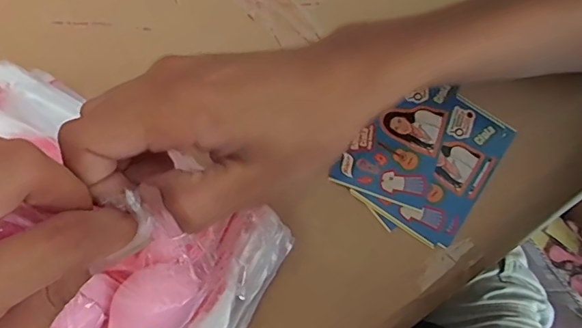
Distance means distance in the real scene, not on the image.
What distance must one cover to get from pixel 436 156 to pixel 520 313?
39.3cm

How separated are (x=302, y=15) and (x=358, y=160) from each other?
10.5 centimetres

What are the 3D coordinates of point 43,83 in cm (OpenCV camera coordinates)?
(-14.2, -4.6, 26.9)

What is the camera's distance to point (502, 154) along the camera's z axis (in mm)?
303

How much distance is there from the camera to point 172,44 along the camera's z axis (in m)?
0.305

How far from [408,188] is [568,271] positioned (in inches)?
44.32

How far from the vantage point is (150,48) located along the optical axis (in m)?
0.304

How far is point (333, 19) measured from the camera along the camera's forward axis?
1.039 feet

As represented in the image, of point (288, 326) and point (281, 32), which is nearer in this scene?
point (288, 326)

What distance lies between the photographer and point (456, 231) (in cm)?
29.0

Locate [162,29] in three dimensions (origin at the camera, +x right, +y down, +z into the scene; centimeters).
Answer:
(-8.5, -8.9, 30.9)

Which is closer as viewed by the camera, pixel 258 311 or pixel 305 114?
pixel 305 114

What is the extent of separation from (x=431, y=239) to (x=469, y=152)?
6.1cm

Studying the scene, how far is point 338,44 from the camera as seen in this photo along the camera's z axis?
0.209 metres

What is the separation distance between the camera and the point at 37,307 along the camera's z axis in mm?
157

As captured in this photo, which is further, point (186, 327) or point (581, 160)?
point (581, 160)

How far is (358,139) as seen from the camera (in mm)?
298

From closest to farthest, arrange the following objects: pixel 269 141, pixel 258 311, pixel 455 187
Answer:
pixel 269 141
pixel 258 311
pixel 455 187

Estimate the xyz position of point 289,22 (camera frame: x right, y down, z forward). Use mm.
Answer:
(-1, -95, 316)

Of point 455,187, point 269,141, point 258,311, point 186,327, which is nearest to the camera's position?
point 269,141

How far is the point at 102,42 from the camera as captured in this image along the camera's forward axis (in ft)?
0.999

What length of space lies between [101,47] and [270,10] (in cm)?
11.3

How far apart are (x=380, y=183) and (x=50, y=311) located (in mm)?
194
